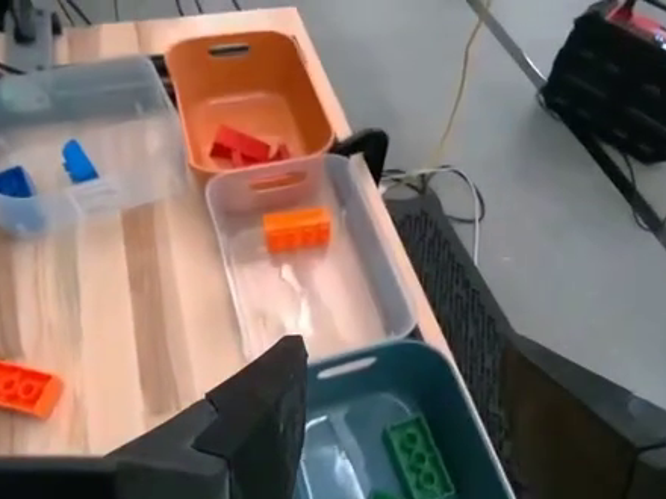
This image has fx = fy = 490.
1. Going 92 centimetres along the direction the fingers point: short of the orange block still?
No
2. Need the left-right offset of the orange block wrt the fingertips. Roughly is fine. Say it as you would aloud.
Six centimetres to the left
